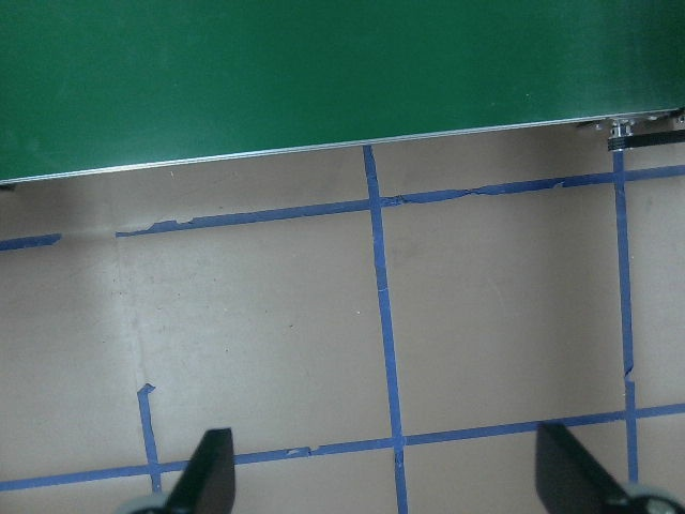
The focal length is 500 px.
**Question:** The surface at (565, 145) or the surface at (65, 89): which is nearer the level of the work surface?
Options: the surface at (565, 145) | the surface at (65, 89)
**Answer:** the surface at (565, 145)

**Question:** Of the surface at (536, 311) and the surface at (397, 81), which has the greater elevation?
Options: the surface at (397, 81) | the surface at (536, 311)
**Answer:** the surface at (397, 81)

